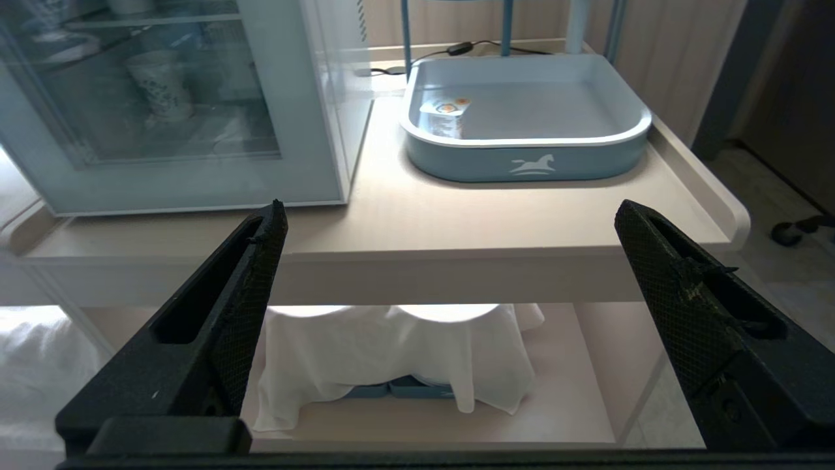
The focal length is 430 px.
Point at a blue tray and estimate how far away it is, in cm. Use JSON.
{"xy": [529, 156], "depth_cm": 53.5}
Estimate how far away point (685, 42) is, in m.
0.965
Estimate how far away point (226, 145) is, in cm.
47.5
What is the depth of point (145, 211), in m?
0.529
